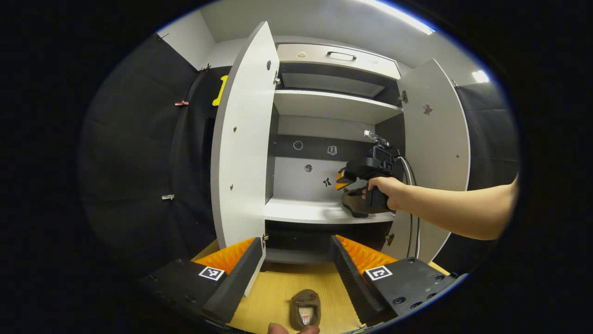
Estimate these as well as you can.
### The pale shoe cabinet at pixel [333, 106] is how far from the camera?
509 mm

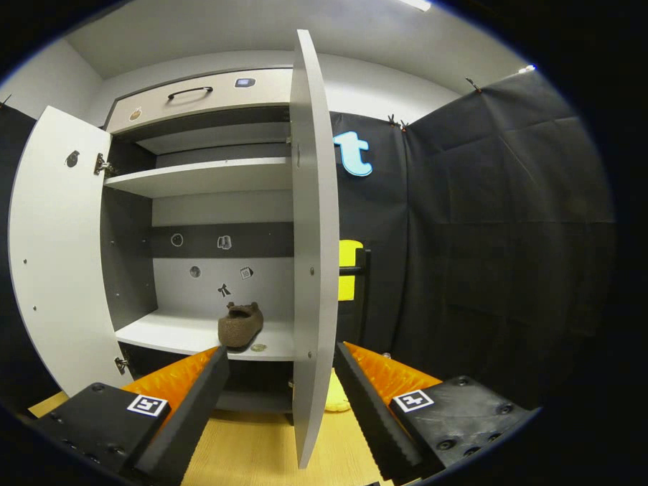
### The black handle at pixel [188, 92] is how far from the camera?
352 mm

